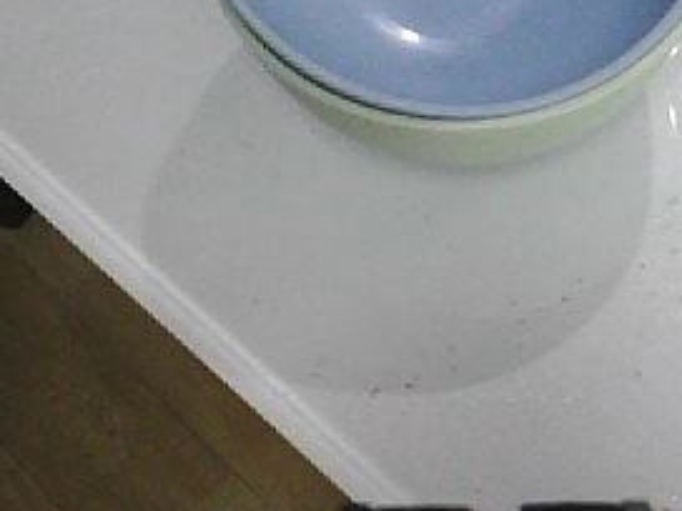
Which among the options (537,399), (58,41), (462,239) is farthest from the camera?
(58,41)

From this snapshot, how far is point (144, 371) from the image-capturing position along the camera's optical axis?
1.186 m

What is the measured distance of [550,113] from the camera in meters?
0.289

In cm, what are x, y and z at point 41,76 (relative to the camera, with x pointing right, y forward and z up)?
(-8.9, 38.4, 5.4)

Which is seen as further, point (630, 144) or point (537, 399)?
point (630, 144)

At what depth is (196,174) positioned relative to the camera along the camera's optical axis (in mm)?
363

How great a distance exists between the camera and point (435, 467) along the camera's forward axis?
1.039 feet

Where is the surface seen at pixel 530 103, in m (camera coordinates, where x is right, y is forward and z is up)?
(0.045, 0.288, 0.036)

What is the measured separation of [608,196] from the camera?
1.126 ft

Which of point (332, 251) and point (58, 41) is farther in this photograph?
point (58, 41)

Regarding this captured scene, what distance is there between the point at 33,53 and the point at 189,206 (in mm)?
74

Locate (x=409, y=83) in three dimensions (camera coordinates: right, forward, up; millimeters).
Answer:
(19, 339, 47)

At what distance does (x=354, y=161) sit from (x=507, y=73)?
51 mm

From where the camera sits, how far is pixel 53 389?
3.915 feet

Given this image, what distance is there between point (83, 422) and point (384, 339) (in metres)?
0.887

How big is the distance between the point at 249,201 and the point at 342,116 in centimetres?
6.1

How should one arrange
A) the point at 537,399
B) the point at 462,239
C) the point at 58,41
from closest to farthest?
the point at 537,399, the point at 462,239, the point at 58,41

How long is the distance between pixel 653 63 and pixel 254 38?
0.097 m

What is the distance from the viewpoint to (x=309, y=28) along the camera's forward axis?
0.335 m

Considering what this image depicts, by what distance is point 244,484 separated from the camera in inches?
44.38

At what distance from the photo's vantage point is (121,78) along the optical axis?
0.380m

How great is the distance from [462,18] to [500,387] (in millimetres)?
106
